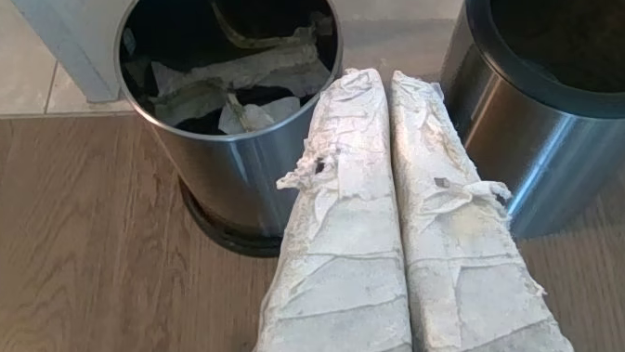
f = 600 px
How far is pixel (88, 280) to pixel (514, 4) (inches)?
22.9
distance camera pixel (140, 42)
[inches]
21.6
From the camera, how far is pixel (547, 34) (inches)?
23.7
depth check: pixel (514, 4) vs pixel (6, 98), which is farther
pixel (6, 98)
